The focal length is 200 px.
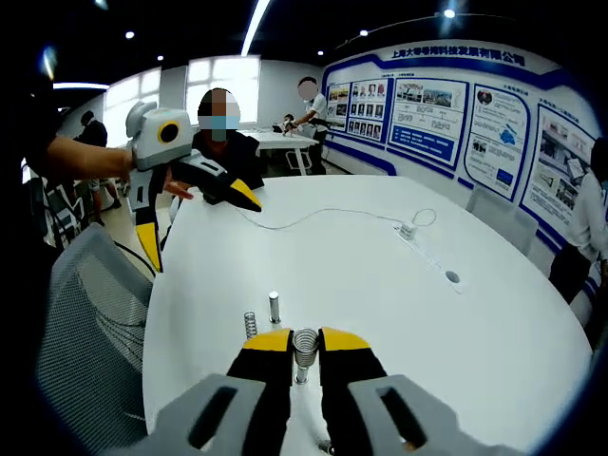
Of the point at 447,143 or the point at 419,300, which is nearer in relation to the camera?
the point at 419,300

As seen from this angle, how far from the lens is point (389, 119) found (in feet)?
7.80

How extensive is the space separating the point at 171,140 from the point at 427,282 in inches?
18.87

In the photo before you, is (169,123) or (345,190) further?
(345,190)

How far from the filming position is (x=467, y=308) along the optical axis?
0.28 m

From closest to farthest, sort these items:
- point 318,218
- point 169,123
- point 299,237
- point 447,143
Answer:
1. point 169,123
2. point 299,237
3. point 318,218
4. point 447,143

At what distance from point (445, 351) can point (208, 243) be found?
49.7 centimetres

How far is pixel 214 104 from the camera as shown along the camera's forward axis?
62.7cm

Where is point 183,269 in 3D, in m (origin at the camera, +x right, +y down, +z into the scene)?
(-0.238, 0.065, 0.331)

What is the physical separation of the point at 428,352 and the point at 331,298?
183 millimetres

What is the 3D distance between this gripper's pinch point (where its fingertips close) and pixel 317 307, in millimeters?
175

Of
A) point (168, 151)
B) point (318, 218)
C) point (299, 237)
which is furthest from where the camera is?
point (318, 218)

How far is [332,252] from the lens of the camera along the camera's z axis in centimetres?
41.5

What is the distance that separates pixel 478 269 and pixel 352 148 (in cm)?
345.2

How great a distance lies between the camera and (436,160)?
1859 mm

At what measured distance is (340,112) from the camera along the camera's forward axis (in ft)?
11.31

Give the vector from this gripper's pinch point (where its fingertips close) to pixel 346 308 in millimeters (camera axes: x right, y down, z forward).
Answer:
(57, 52, 170)

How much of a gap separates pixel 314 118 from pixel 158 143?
2.69 meters

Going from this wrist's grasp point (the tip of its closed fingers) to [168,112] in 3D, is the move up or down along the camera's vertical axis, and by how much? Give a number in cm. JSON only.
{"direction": "up", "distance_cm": 19.6}

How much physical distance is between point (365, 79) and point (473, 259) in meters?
3.47

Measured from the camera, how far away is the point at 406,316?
279 millimetres

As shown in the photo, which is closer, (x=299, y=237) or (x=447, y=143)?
(x=299, y=237)

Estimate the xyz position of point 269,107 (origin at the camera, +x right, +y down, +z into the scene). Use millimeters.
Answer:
(-858, -2880, 3811)

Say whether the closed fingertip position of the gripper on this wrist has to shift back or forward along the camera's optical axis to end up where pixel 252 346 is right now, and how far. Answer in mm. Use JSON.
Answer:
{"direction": "back", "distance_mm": 47}

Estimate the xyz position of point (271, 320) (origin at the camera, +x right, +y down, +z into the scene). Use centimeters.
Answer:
(-5.2, 12.2, 26.7)

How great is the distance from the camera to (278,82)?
353.6 centimetres

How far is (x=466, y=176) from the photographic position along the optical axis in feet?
5.03
